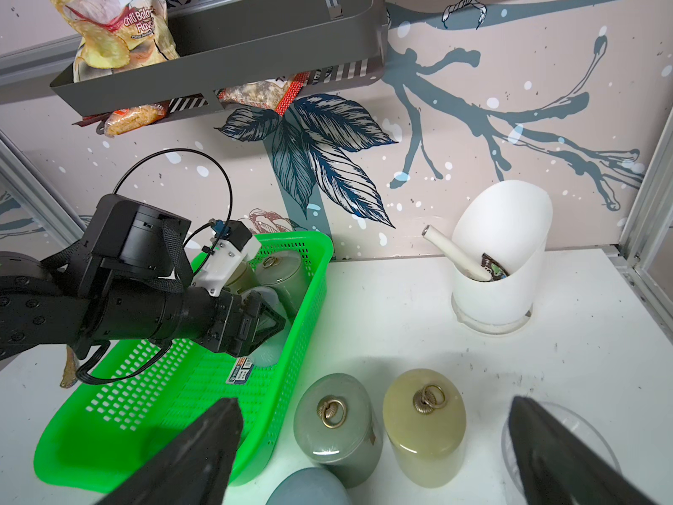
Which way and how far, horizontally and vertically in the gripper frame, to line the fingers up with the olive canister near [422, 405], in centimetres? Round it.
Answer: 5 cm right, 15 cm down
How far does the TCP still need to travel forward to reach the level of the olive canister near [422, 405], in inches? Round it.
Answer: 4 in
